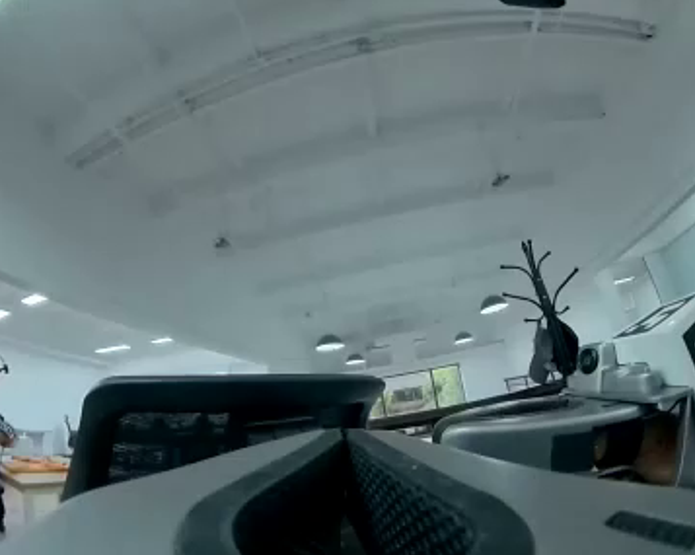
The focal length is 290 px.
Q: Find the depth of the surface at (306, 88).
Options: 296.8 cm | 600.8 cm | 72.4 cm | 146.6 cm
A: 296.8 cm
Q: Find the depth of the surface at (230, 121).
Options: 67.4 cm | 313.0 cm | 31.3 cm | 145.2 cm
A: 313.0 cm
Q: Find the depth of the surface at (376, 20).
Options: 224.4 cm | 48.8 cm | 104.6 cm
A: 224.4 cm
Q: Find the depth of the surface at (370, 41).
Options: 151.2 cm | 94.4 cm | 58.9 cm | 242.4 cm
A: 242.4 cm
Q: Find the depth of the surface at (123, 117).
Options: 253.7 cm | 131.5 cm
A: 253.7 cm
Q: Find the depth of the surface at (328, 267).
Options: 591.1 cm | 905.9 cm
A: 591.1 cm
